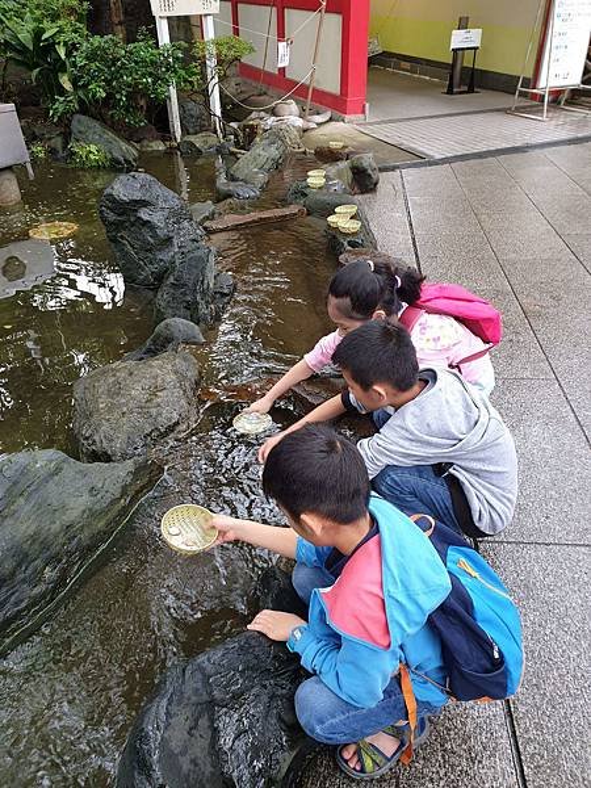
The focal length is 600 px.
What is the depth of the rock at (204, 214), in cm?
626.6
